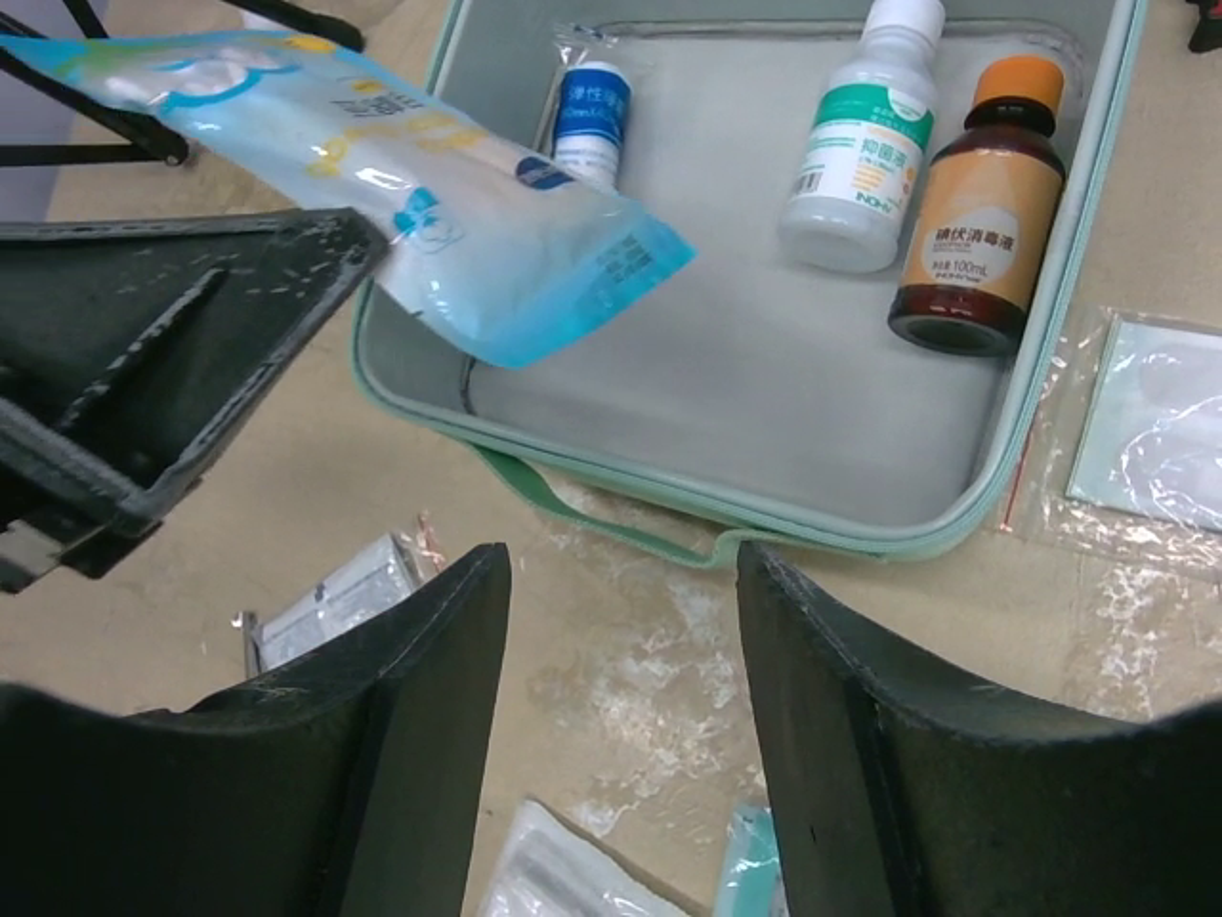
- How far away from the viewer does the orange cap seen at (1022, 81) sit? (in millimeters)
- about 256 millimeters
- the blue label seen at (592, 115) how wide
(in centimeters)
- about 3.0 centimeters
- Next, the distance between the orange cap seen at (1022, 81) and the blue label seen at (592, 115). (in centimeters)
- about 17.2 centimeters
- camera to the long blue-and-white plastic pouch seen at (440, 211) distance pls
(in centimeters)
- about 18.3 centimeters
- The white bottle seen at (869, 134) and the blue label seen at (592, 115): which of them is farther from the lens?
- the blue label
